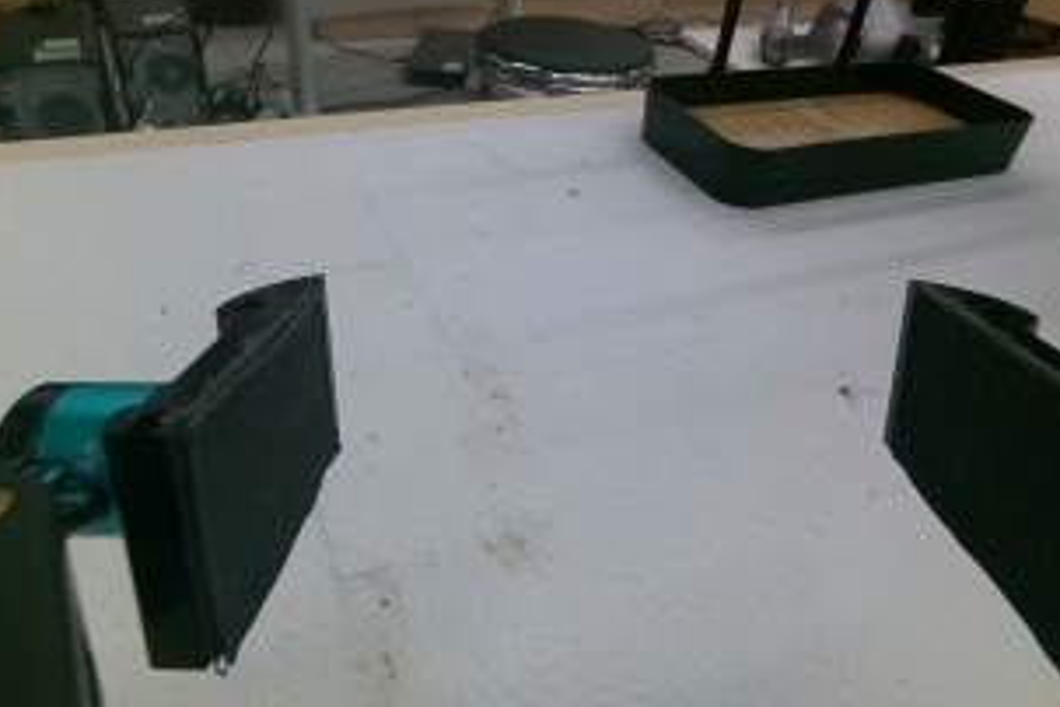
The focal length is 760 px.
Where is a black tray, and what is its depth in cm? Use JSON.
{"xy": [753, 173], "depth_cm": 35.1}
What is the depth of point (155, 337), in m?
0.25
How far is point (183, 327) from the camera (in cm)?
25.9
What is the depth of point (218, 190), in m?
0.34
